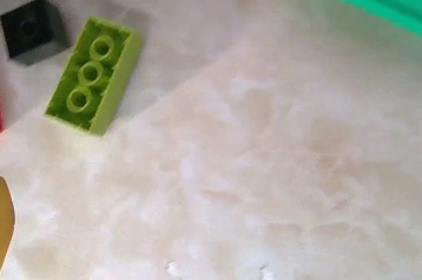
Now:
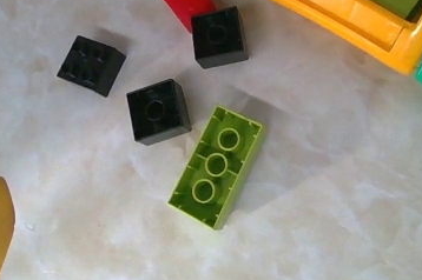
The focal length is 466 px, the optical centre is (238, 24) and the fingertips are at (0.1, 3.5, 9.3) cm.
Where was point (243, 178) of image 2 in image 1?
[120, 84]
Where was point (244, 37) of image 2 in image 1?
out of view
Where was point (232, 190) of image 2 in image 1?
[106, 95]
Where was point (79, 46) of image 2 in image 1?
out of view
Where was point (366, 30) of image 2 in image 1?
out of view
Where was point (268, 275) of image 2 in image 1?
[150, 173]
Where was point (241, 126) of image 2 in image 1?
[111, 35]
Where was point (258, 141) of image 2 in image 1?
[132, 48]
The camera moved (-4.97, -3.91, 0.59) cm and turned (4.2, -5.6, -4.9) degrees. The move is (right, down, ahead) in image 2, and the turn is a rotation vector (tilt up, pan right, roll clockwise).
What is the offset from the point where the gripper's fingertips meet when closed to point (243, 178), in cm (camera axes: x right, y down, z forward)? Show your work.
In image 1: (120, 84)
Lens distortion: small
Without the rotation = (120, 84) rotated by (-4.2, 5.6, 4.9) degrees = (160, 109)
Parallax in x = 160 − 243 = -83 px
Pixels from centre = 160 − 238 = -78 px
Depth = (focal length × move right − pixels from centre × move ahead) ÷ parallax = (466 × (-4.97) − (-78) × 0.59) ÷ (-83) = (-2316.02 − (-46.02)) ÷ (-83) = -2270 ÷ (-83) = 27.3 cm
Right of the camera = (x − centre x) × depth ÷ focal length = (243 − 238) × 27.3 ÷ 466 = 0.3 cm
Down from the camera = (y − centre y) × depth ÷ focal length = (178 − 24) × 27.3 ÷ 466 = 9.0 cm
Offset = (right, down, depth) − fingertips = (0.3, 9.0, 27.3) − (0.1, 3.5, 9.3) = (0.2, 5.5, 18.0) cm
Between the fingers? no
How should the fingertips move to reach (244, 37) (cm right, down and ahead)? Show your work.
In image 1: out of view, so can't triangulate
Depth by eye ≈ 30.3 cm
Right of the camera = (x − centre x) × depth ÷ focal length = (244 − 238) × 30.3 ÷ 466 = 0.4 cm
Down from the camera = (y − centre y) × depth ÷ focal length = (37 − 24) × 30.3 ÷ 466 = 0.8 cm
Offset = (right, down, depth) − fingertips = (0.4, 0.8, 30.3) − (0.1, 3.5, 9.3) = (0.3, -2.7, 21.0) cm
Between the fingers? no
